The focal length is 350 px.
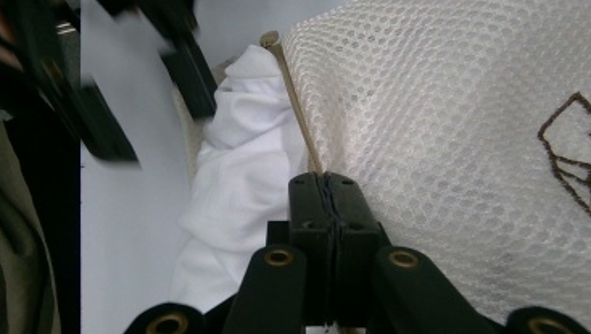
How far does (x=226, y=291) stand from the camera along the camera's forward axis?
16.2 cm

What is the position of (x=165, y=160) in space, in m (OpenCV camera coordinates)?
(-0.088, -0.004, 0.233)

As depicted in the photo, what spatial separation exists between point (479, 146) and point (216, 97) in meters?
0.126

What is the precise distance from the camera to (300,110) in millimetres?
159

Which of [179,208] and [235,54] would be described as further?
[235,54]

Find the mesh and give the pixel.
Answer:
(458, 126)

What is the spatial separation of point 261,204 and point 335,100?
0.059m

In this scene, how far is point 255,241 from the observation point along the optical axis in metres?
0.158

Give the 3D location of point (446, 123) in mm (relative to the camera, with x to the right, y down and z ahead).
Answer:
(65, -19, 153)

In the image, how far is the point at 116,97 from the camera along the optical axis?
25.6 centimetres

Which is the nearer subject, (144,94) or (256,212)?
(256,212)

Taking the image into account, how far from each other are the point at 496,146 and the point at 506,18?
56 millimetres

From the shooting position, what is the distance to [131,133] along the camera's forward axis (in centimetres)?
24.4

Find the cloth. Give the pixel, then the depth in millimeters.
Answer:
[242,167], 164 millimeters

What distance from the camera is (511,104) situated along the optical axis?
0.537ft

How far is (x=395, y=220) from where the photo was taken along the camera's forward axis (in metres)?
0.143

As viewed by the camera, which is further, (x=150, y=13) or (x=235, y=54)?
(x=235, y=54)

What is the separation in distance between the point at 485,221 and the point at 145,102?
226 millimetres

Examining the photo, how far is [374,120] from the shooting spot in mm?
162
